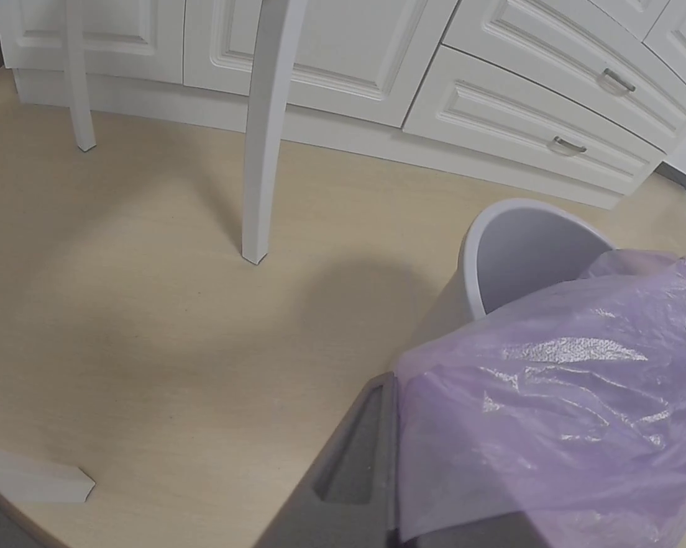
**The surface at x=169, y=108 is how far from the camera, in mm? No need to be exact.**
516 mm

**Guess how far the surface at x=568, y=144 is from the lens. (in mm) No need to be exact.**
562 mm

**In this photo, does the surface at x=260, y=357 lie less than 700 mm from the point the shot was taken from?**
yep

